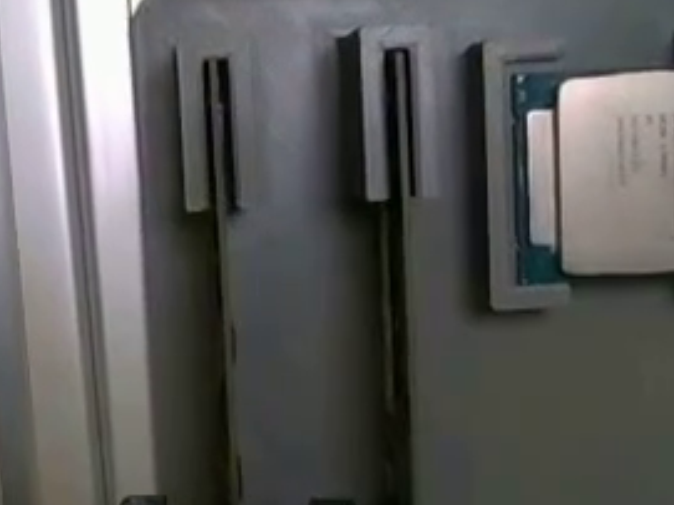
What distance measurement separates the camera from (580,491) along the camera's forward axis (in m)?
0.238

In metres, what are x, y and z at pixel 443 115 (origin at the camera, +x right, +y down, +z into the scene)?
(0.023, -0.030, 0.224)

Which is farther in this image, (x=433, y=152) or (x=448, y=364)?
(x=448, y=364)

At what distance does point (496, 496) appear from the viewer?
234mm

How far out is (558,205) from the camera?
217 mm

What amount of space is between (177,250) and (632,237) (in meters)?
0.097

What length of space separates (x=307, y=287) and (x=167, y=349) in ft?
0.114

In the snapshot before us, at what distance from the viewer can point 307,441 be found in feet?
0.738

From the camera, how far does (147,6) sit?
0.214 m

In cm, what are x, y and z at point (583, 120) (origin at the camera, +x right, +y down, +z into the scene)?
(5.0, -2.7, 21.5)

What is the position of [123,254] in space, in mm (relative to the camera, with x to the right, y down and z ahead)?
(-49, 1, 222)

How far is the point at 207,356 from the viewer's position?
22.2 cm

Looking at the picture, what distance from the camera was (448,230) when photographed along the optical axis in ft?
0.742

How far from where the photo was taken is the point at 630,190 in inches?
8.60

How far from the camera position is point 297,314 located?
0.222 m

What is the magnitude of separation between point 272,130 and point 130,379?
0.216ft

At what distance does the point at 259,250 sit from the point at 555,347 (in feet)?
0.232

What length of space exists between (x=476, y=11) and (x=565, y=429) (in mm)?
97

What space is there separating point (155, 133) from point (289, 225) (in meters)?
0.037
